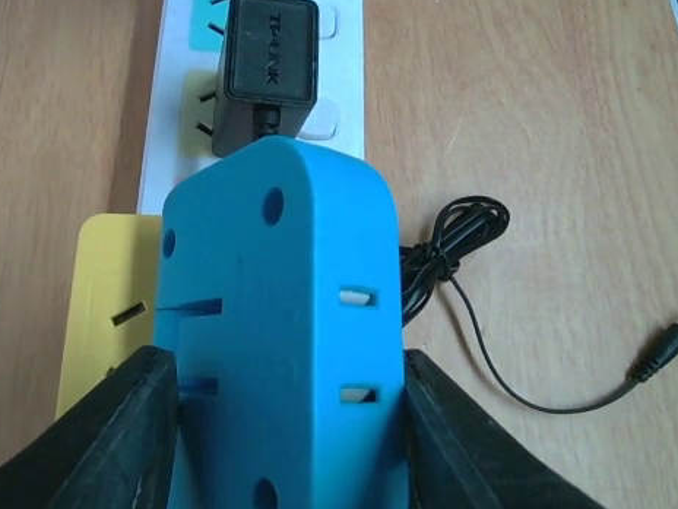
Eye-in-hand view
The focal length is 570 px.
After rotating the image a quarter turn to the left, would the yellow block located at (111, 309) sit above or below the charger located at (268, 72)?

below

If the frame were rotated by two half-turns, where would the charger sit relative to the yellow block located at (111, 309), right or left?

right

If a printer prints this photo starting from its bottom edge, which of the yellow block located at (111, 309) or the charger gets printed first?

the yellow block

